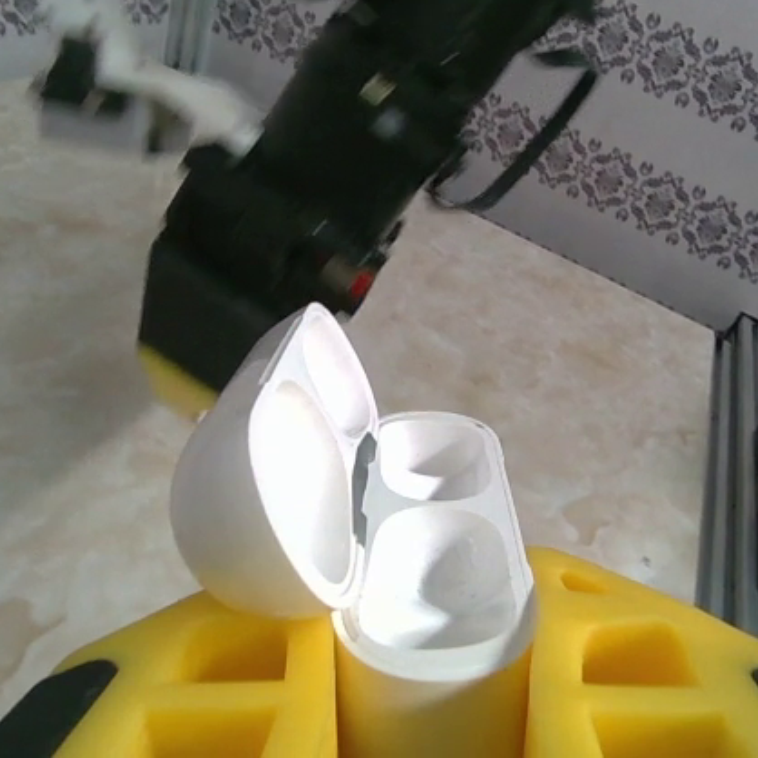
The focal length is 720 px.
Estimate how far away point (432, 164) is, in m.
0.23
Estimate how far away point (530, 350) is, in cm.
57.4
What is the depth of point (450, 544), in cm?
7.8
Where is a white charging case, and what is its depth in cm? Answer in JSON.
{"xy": [316, 505], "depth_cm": 7.5}
